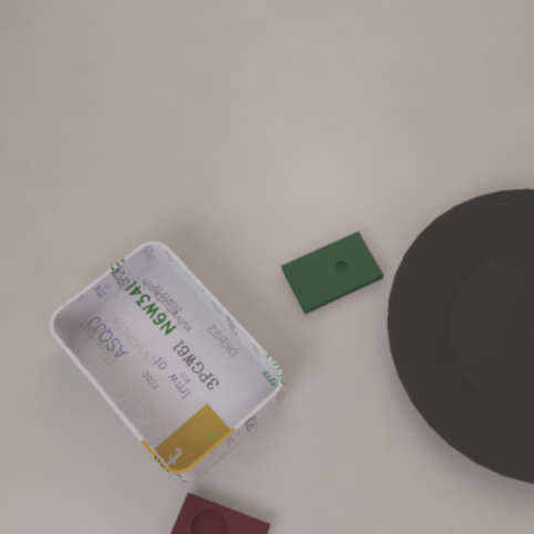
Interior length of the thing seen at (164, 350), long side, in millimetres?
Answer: 169
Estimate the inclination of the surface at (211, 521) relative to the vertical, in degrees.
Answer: 90
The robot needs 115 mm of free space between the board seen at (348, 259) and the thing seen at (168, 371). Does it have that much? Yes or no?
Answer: no
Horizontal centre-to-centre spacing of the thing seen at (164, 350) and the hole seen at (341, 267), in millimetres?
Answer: 171
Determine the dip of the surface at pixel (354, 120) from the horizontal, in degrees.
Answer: 0
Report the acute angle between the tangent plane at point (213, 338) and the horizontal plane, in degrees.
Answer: 0
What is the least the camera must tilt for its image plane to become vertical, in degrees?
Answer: 67
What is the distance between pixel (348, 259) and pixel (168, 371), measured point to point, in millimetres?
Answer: 186
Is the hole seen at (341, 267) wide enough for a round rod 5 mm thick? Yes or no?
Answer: yes
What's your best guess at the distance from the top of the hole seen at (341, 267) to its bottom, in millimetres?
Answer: 4
